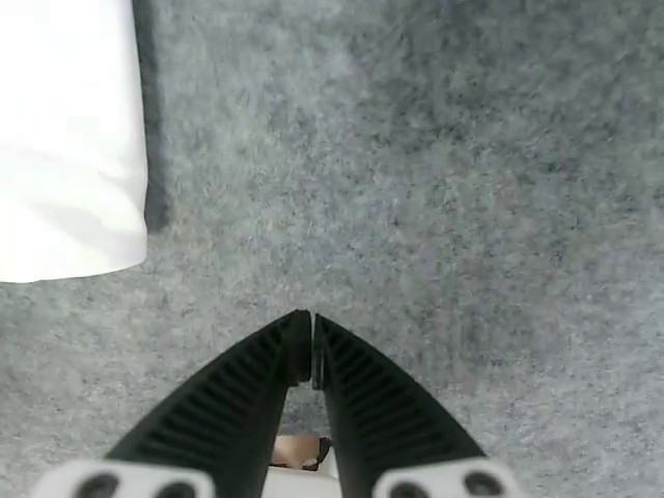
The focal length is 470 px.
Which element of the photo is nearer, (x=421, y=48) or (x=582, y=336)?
(x=421, y=48)

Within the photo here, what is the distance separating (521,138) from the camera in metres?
0.159

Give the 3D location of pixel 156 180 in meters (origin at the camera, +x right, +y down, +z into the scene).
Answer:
(-0.068, -0.025, 0.171)

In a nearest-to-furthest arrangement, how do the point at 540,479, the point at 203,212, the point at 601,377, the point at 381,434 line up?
1. the point at 381,434
2. the point at 203,212
3. the point at 601,377
4. the point at 540,479

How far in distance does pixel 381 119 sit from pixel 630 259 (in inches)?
4.34

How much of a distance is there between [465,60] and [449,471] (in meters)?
0.122

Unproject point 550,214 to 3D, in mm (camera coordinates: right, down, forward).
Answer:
(76, -13, 171)

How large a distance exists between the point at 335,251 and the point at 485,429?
120 millimetres

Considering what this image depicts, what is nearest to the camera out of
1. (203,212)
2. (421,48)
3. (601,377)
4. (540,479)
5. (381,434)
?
(381,434)

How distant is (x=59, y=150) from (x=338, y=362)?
130 millimetres

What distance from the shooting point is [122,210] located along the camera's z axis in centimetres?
17.7

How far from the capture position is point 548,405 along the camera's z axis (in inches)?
8.51

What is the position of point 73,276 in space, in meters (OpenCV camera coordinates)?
(-0.110, 0.011, 0.192)

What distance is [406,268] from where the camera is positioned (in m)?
0.185

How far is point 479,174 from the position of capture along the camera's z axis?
16.5 cm

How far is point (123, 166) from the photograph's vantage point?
0.169m

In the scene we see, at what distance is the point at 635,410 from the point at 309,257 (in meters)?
0.169

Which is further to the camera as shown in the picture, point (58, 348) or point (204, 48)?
point (58, 348)

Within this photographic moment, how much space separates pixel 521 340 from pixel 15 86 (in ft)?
0.697

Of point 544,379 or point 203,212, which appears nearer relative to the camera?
point 203,212

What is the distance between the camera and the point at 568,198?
16.8cm

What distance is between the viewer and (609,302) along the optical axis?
0.189 meters

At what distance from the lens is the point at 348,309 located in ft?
0.634
